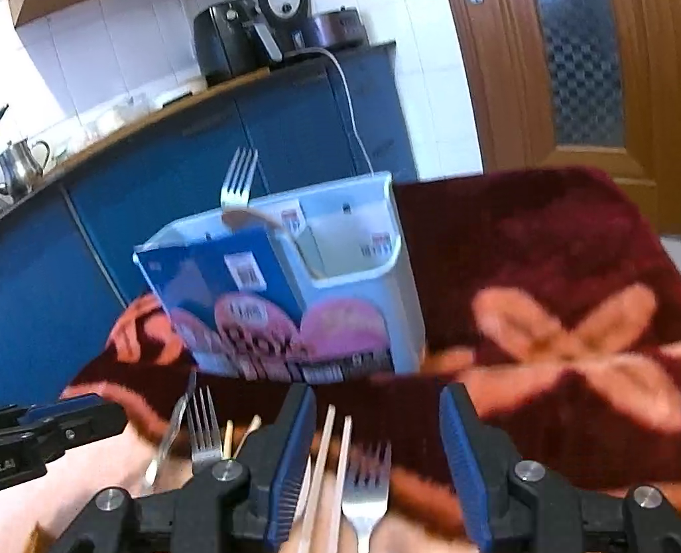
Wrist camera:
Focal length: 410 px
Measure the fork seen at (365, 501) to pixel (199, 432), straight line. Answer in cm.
13.2

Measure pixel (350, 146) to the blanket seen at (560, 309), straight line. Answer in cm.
112.9

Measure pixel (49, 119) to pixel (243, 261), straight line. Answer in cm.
119.7

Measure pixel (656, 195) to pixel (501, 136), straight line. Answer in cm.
61.0

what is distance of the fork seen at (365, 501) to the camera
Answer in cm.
18.1

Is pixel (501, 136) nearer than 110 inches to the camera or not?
Yes

